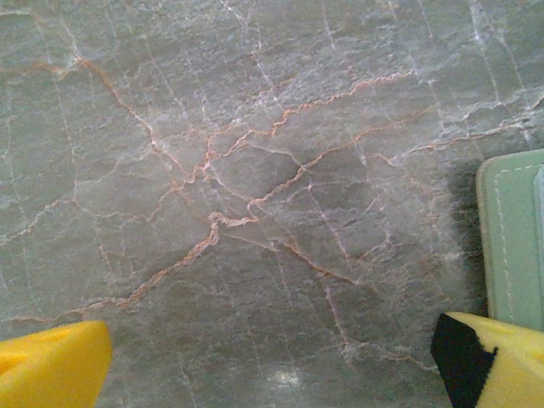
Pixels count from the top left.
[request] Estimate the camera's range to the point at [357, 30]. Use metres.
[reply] 0.091
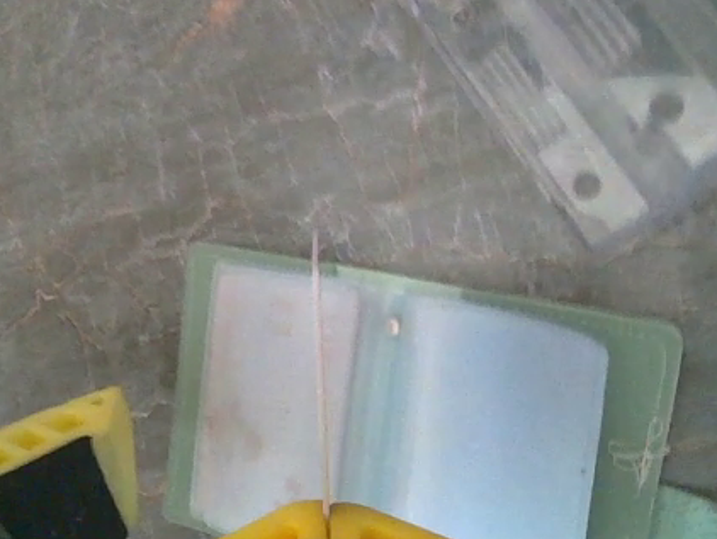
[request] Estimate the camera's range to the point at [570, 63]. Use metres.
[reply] 0.182
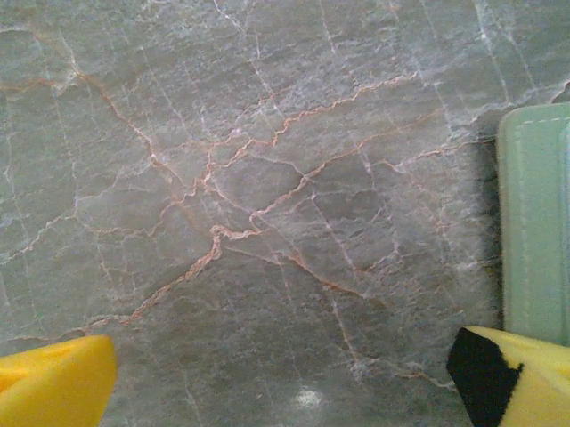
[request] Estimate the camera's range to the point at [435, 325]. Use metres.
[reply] 0.093
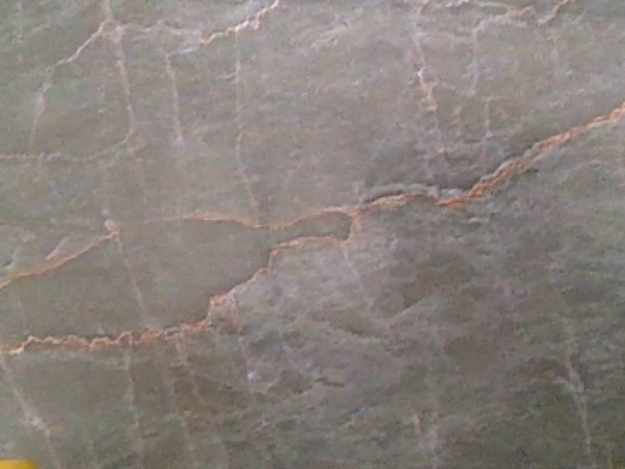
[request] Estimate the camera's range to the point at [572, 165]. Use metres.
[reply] 0.092
